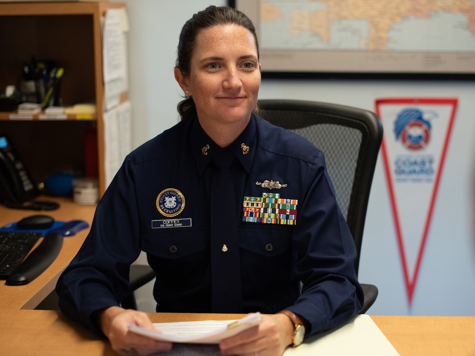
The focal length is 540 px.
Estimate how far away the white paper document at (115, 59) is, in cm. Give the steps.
Opposite edges: (115, 8), (115, 106)
Real span ≈ 38.2 cm
Span in pixels = 106 - 8 = 98 px
Depth = focal length * real span / span in pixels = 540 * 38.2 / 98 = 210.5 cm
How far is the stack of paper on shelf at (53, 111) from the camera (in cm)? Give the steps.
Opposite edges: (44, 110), (64, 110)
Real span ≈ 7.8 cm
Span in pixels = 64 - 44 = 20 px
Depth = focal length * real span / span in pixels = 540 * 7.8 / 20 = 210.6 cm
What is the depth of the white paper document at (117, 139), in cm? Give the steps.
Opposite edges: (106, 111), (106, 187)
Real span ≈ 30.8 cm
Span in pixels = 187 - 111 = 76 px
Depth = focal length * real span / span in pixels = 540 * 30.8 / 76 = 218.8 cm
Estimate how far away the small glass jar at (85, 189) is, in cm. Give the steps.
Opposite edges: (73, 191), (98, 191)
Real span ≈ 10.2 cm
Span in pixels = 98 - 73 = 25 px
Depth = focal length * real span / span in pixels = 540 * 10.2 / 25 = 220.3 cm
